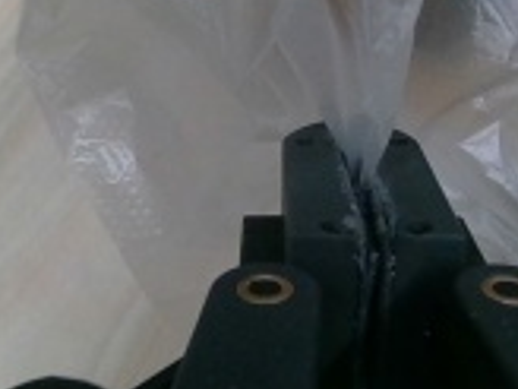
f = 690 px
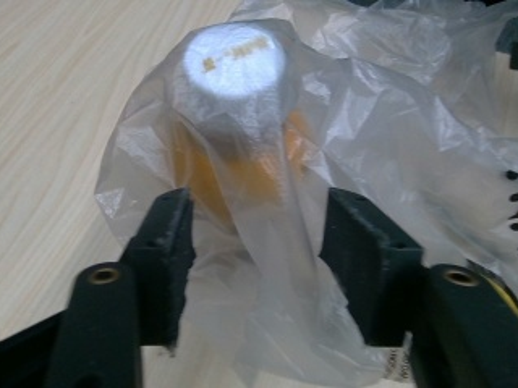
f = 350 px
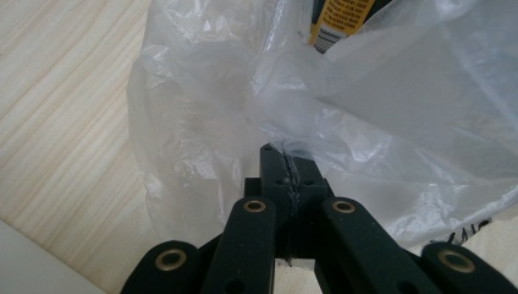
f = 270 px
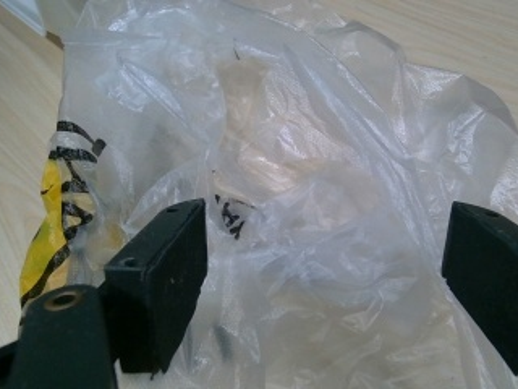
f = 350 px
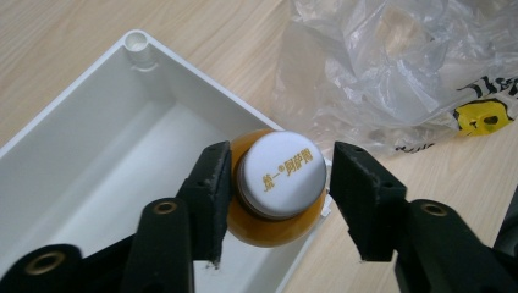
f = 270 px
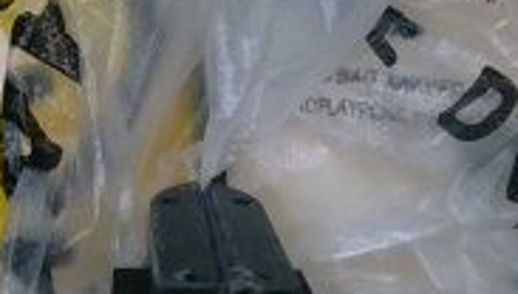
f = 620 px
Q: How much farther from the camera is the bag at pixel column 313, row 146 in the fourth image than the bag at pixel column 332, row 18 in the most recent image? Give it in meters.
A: 0.093 metres
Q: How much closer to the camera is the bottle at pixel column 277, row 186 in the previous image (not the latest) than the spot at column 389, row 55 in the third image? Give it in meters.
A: 0.079 metres
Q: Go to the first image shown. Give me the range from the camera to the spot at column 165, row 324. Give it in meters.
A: approx. 0.189 metres
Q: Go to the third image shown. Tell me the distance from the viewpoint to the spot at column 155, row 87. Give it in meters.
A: approx. 0.171 metres
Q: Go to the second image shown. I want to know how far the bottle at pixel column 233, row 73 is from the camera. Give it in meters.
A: approx. 0.098 metres
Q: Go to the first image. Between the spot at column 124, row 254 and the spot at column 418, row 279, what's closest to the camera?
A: the spot at column 418, row 279
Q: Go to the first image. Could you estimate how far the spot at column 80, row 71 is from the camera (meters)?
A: approx. 0.204 metres
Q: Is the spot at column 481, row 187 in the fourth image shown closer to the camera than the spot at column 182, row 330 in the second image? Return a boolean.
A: true
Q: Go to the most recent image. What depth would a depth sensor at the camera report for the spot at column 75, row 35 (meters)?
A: approx. 0.101 metres
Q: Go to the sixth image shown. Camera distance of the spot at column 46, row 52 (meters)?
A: approx. 0.095 metres
